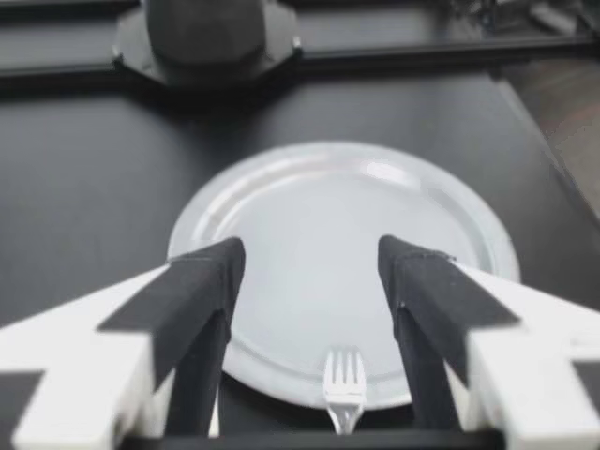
What's the camera-distance offset of the spot at x=197, y=50 beyond the spot at x=507, y=254?
Options: 6.0 in | 25.2 in | 12.3 in | 51.7 in
-> 6.0 in
What's the camera-distance offset of the spot at x=494, y=68 beyond the spot at x=523, y=240?
Options: 7.2 in | 3.4 in
-> 7.2 in
What's the camera-distance offset of the spot at x=357, y=31 beyond the spot at x=543, y=255?
Options: 2.7 in | 5.2 in | 9.9 in
-> 9.9 in
The spot at x=280, y=106 — depth?
Options: 206.1 in | 100.6 in | 23.9 in | 49.1 in
-> 23.9 in
Compute the norm of the vector from the spot at x=523, y=240 to the spot at x=197, y=50.
Options: 55.3 in | 28.2 in | 14.4 in
-> 14.4 in
Distance of the spot at x=507, y=254 relative to the spot at x=494, y=68?
Options: 11.4 in | 7.9 in | 16.6 in
-> 11.4 in
